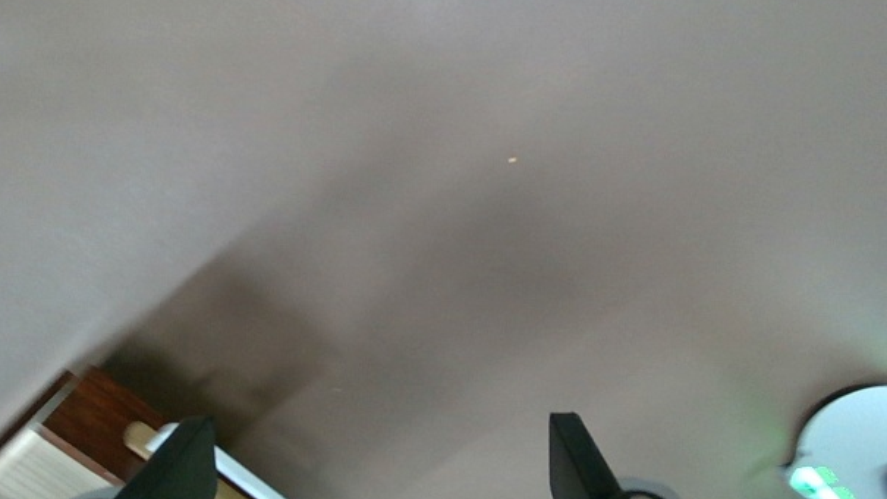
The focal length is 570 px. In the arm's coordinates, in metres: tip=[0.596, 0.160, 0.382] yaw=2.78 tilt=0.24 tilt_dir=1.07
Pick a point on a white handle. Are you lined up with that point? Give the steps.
White handle: pixel (263, 493)
Going straight down, the gripper lands at: (419, 136)
Offset right in the picture ≈ -0.135 m
Offset up in the picture ≈ -0.284 m
Picture right, in the arm's axes = (cos(yaw), sin(yaw)) = (cos(2.78), sin(2.78)) = (-0.935, 0.354)
Picture up, in the arm's axes = (-sin(yaw), cos(yaw)) = (-0.354, -0.935)
Move = offset right · picture right + offset up · picture up = -0.135 · (-0.935, 0.354) + (-0.284) · (-0.354, -0.935) = (0.227, 0.218) m
Goal = tip + move = (0.596, 0.160) + (0.227, 0.218) = (0.823, 0.378) m
Distance to move = √(0.227² + 0.218²) = 0.315 m
Lined up (within 0.02 m)? 0.315 ≥ 0.02, so no
